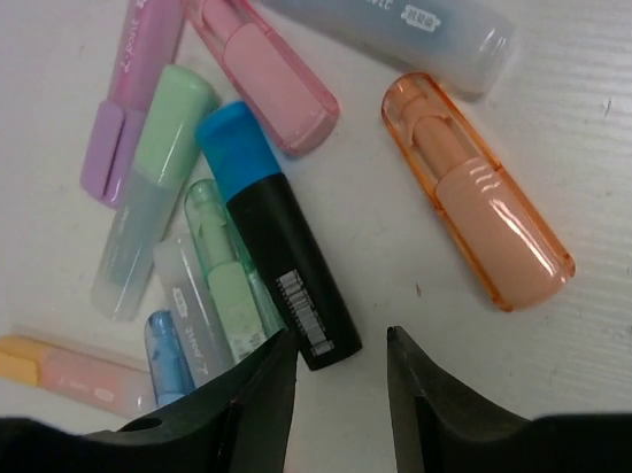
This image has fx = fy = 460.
Which way would you flick the blue cap at pixel (x=239, y=150), right or left from the camera's view, to widen its gap to the orange highlighter at pixel (x=475, y=191)?

left

If the blue cap at pixel (x=239, y=150) tows the orange highlighter at pixel (x=475, y=191) behind it, which way is the pair heading in the image, right or left?

left

